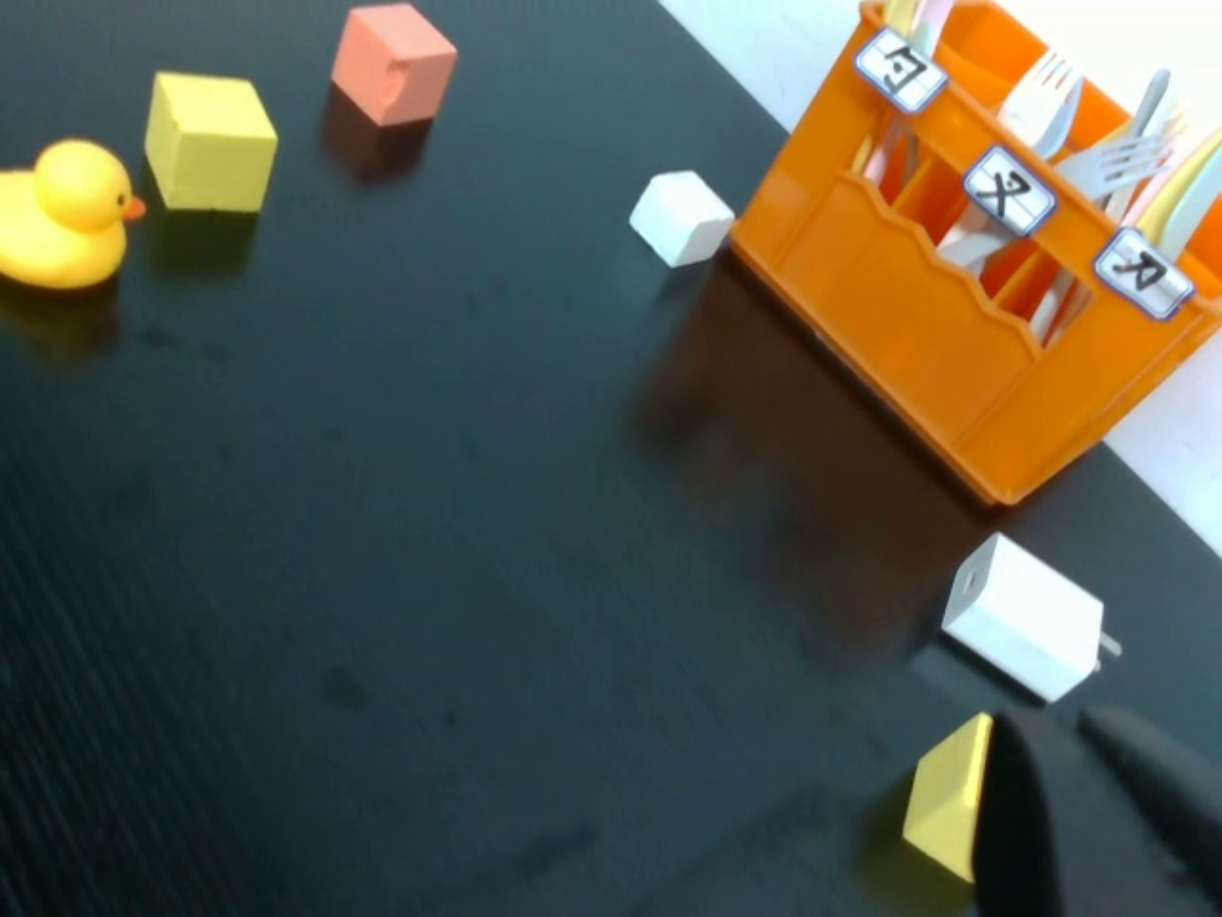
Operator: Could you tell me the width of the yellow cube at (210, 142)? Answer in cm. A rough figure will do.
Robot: Approx. 5cm
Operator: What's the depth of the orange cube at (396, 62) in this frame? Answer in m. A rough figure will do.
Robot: Approx. 0.51m
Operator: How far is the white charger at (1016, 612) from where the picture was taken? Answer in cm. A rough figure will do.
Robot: Approx. 46cm
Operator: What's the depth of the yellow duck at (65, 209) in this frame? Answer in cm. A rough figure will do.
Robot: Approx. 37cm
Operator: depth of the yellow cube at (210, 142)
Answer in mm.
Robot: Approx. 421mm
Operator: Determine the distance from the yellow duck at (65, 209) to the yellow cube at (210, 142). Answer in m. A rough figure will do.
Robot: Approx. 0.07m
